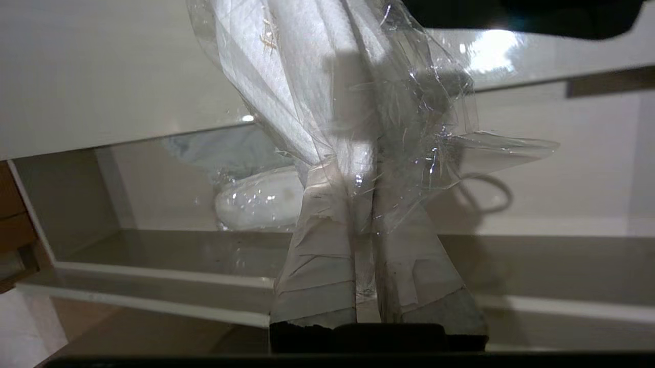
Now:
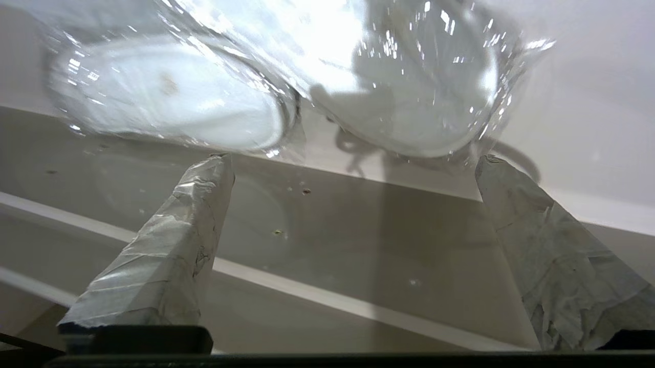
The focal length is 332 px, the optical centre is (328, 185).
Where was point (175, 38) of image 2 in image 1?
[297, 169]
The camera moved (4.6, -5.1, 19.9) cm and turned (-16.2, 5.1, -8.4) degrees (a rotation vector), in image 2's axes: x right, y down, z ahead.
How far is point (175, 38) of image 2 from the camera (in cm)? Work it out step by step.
Same point in image 1: (297, 169)
Lens distortion: small
With the camera's turn undone = (297, 169) rotated by (16.2, -5.1, 8.4) degrees = (274, 63)
Disparity in x = 274 - 175 = 99 px
Pixels from centre = 274 - 328 = -54 px
Depth = (focal length × move right - pixels from centre × move ahead) / disparity = (332 × 4.6 - (-54) × 19.9) / 99 = (1527.2 - (-1074.6)) / 99 = 2601.8 / 99 = 26.3 cm
